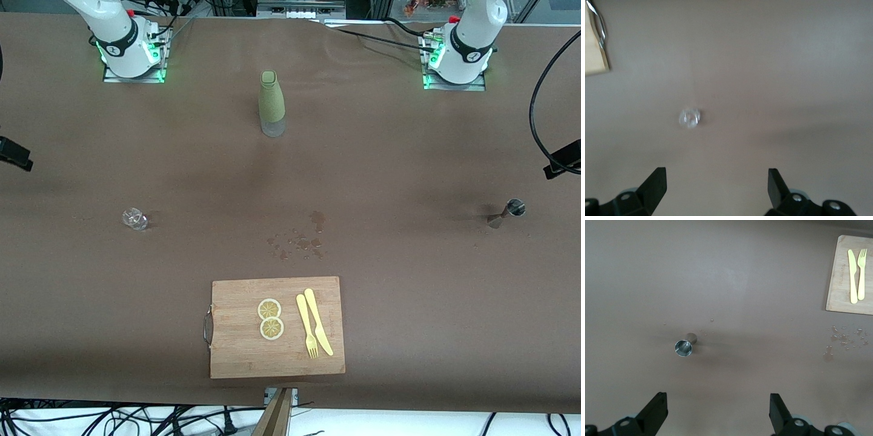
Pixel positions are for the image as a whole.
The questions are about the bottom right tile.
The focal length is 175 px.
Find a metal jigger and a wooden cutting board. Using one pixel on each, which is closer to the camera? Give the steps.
Metal jigger: at (684, 347), depth ~ 51.1 cm
Wooden cutting board: at (837, 287), depth ~ 56.3 cm
Comparison: 51.1 < 56.3
Answer: metal jigger
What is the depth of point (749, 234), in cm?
53.5
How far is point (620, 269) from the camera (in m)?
0.54
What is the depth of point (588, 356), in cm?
58.1
